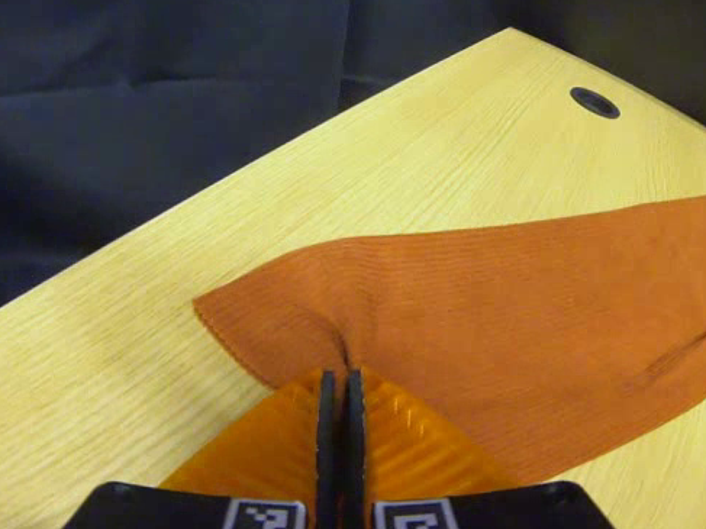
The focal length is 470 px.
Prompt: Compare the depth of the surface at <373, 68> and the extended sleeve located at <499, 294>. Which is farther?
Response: The surface at <373, 68>.

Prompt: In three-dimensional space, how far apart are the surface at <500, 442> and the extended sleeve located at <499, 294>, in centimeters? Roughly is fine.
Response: 8 cm.

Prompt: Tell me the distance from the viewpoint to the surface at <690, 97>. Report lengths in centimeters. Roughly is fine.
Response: 40 cm.

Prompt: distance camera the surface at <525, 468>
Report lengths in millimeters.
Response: 161 mm.

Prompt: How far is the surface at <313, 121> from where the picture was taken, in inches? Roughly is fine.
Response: 24 in.

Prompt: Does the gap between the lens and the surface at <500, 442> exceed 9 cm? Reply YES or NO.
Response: YES.

